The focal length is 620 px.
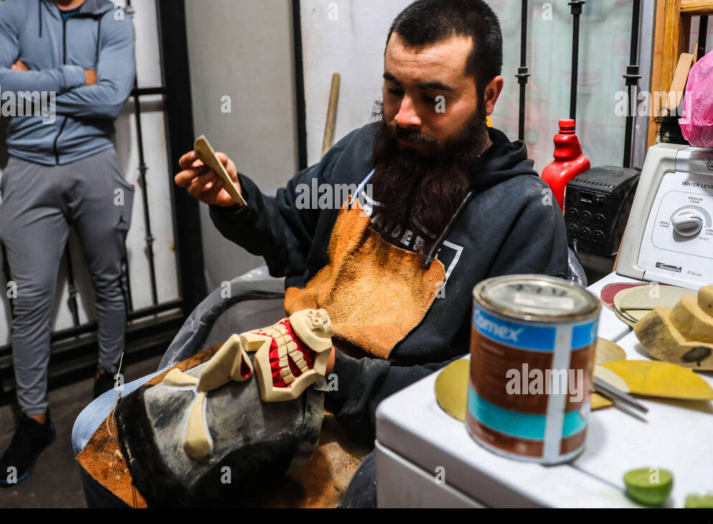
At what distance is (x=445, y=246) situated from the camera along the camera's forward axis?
3.84ft

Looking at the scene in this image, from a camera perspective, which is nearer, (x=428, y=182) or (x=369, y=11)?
(x=428, y=182)

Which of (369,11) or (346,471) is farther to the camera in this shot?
(369,11)

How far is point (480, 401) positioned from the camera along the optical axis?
1.87ft

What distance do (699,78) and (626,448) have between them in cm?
75

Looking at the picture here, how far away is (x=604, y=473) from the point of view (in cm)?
56

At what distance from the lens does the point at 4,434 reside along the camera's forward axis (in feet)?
7.52

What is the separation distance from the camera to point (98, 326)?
8.21 ft

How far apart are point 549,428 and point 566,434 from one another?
2cm

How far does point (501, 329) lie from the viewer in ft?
1.76

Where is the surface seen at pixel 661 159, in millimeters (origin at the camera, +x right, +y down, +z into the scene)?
(536, -181, 1097)

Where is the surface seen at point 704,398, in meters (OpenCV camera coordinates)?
(0.35, 0.14, 0.65)

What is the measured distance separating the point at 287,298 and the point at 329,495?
0.48 m

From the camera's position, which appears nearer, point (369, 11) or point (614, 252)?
point (614, 252)

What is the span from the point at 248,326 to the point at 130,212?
126cm

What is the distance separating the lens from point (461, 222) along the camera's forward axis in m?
1.17

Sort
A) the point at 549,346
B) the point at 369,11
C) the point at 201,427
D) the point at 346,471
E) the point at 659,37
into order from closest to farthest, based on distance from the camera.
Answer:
1. the point at 549,346
2. the point at 201,427
3. the point at 346,471
4. the point at 659,37
5. the point at 369,11

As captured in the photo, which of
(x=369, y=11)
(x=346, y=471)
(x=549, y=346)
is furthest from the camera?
(x=369, y=11)

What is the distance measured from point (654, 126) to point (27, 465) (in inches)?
84.5

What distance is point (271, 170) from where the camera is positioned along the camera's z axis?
247 centimetres

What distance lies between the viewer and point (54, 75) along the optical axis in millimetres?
2081

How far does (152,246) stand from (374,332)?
6.33ft

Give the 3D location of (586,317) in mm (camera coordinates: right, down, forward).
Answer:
(192, 46, 527)
